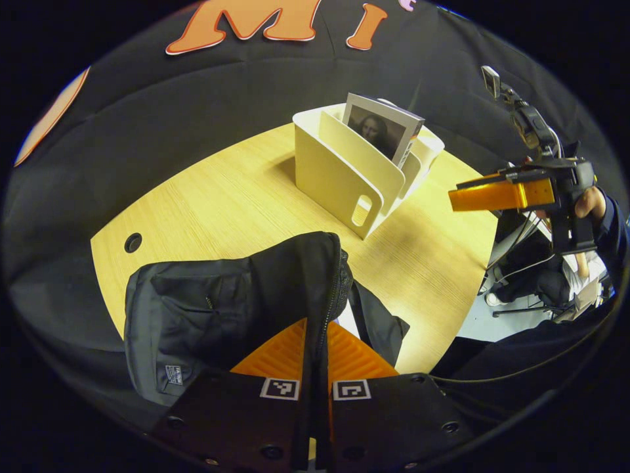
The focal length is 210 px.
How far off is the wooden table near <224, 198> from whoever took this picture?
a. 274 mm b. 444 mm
b. 444 mm
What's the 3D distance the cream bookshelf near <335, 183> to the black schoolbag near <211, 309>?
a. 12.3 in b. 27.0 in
a. 12.3 in
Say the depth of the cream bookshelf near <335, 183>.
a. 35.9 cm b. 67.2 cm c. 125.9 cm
a. 35.9 cm
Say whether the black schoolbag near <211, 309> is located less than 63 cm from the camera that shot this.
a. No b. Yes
b. Yes
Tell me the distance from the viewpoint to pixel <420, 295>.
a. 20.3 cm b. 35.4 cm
b. 35.4 cm
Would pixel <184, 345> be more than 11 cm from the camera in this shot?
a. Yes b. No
a. Yes
